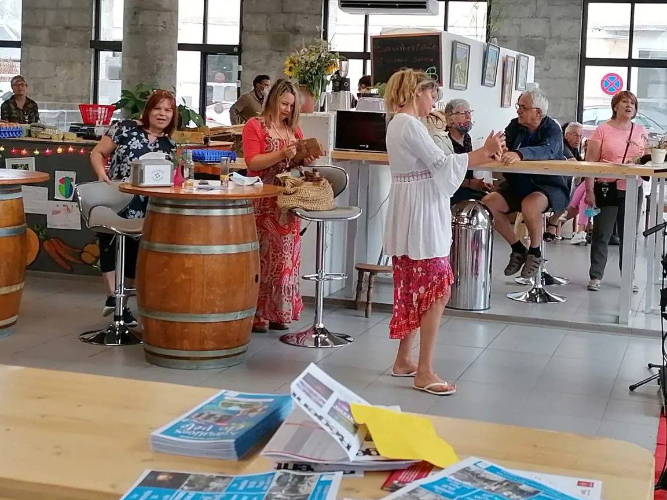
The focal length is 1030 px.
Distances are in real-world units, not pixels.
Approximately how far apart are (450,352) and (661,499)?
7.08ft

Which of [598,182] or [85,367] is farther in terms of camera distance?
[598,182]

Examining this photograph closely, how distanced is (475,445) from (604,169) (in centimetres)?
482

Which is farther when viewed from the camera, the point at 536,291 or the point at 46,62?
the point at 46,62

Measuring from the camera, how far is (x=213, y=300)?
5.25 metres

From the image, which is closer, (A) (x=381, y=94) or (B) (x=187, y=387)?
(B) (x=187, y=387)

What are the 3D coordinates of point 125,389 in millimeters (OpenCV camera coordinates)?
(-422, 280, 2168)

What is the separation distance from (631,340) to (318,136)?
8.35 feet

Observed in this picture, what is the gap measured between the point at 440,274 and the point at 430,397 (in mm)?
591

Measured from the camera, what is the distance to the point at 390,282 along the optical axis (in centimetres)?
793

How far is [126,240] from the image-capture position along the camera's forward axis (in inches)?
259

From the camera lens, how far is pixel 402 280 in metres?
5.03

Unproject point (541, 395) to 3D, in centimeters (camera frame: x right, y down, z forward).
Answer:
(101, 70, 507)

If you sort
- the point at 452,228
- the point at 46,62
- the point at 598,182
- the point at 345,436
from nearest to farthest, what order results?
the point at 345,436 → the point at 452,228 → the point at 598,182 → the point at 46,62

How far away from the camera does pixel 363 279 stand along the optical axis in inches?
283

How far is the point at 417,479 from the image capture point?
5.46 feet

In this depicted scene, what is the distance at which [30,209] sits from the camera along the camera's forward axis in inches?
309

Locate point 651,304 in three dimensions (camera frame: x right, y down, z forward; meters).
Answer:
(2.23, 0.38, 7.18)

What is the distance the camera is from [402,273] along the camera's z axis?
5019mm

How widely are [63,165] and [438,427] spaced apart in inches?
245

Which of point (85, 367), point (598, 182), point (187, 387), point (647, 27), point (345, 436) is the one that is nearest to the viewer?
point (345, 436)

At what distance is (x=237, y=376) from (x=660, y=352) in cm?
228

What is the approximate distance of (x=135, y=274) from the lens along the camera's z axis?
6016mm
